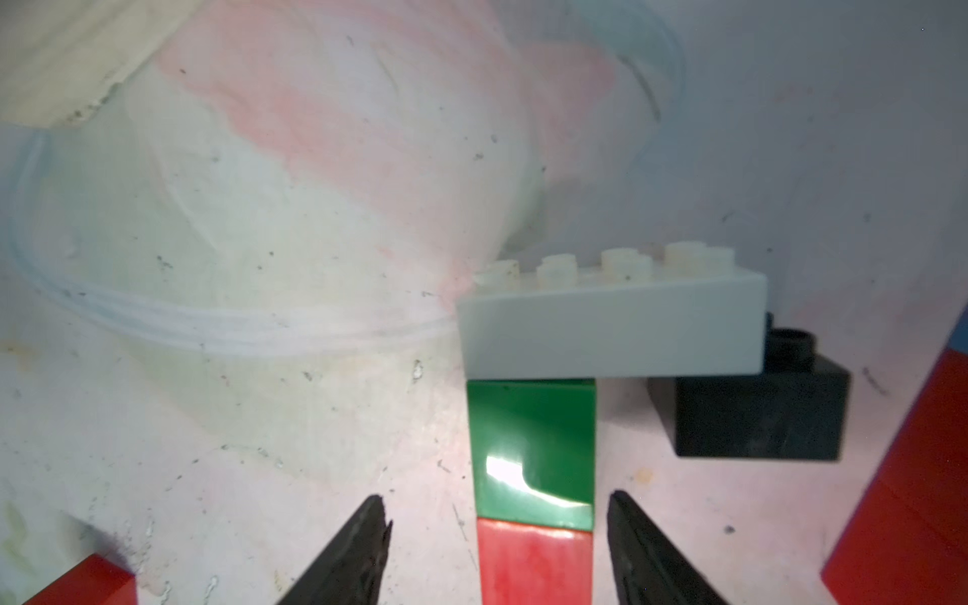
1. For a 19 mm opening, is the green brick narrow enough?
no
2. Estimate the camera's range to the red square located at <536, 561>. (in mm) Roughly is fine. Reply in plain English.
Its depth is about 91 mm.
3. Please tell me the depth of the green brick as seen from the camera. (in mm) Roughly is fine. Reply in plain English.
Depth: 82 mm.
